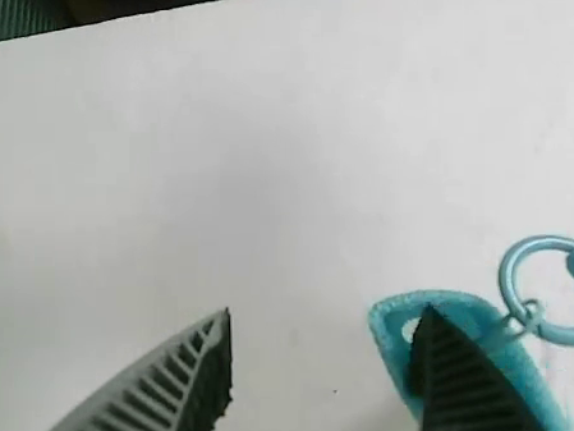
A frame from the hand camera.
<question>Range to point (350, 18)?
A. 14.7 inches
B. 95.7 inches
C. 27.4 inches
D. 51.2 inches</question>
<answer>A. 14.7 inches</answer>
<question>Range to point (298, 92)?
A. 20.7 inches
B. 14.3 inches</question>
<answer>B. 14.3 inches</answer>
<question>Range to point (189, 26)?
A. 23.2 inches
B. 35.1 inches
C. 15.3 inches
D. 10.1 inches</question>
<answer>C. 15.3 inches</answer>
